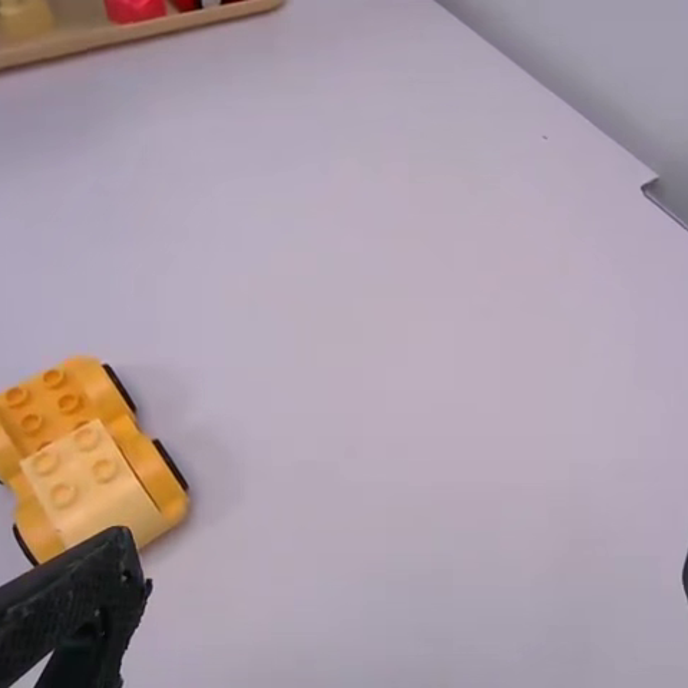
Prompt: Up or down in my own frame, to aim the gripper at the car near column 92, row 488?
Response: You'd move down.

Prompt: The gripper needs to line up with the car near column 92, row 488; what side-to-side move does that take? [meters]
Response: 0.121 meters to the left, approximately.

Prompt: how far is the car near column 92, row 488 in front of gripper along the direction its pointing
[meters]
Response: 0.095 meters ahead.

